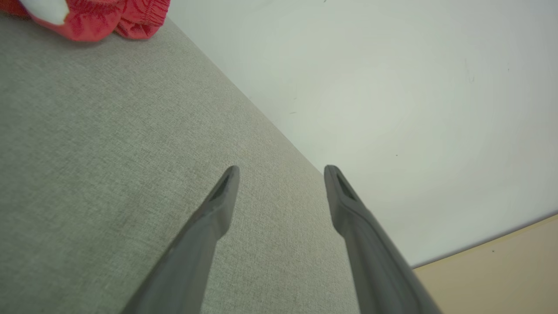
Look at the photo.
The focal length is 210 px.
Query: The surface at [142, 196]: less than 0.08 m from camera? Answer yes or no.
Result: No
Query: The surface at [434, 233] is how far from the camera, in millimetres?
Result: The camera is 1040 mm from the surface at [434, 233].
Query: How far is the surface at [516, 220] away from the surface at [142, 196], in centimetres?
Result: 152.0 cm or so.
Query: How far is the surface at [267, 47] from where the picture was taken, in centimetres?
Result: The surface at [267, 47] sits about 55.2 cm away.
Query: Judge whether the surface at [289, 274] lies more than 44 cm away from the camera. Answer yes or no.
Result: No
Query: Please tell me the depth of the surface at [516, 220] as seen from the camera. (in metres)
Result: I'd say 0.976 m.
